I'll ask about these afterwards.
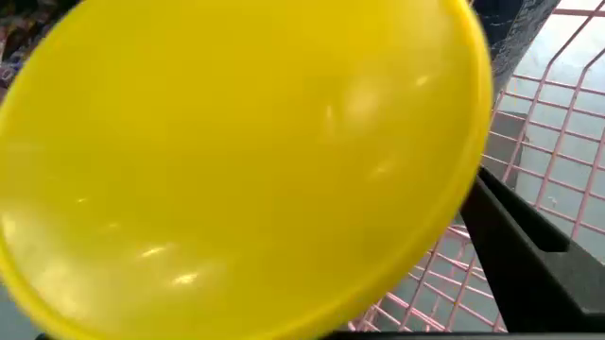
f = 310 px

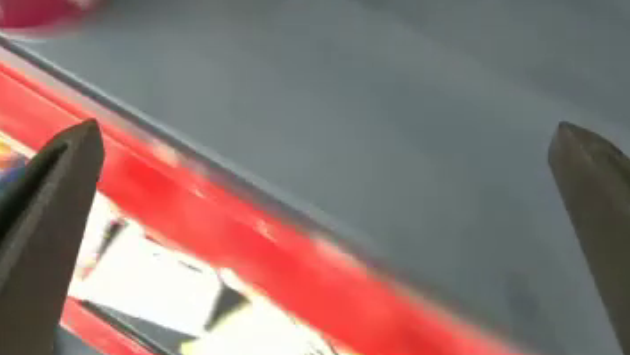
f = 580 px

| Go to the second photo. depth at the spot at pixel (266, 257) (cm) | 24.2 |
